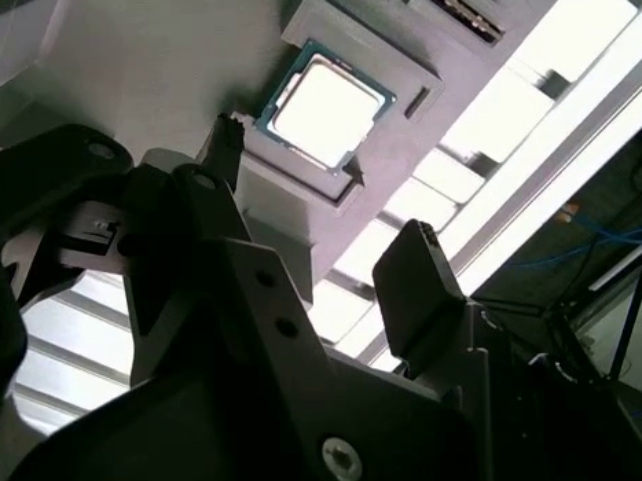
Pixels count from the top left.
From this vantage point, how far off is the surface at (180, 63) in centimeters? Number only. 19.3
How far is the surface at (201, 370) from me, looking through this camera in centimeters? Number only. 7.9
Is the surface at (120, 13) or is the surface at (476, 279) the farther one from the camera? surface at (476, 279)
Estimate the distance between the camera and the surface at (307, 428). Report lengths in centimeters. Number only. 6.7
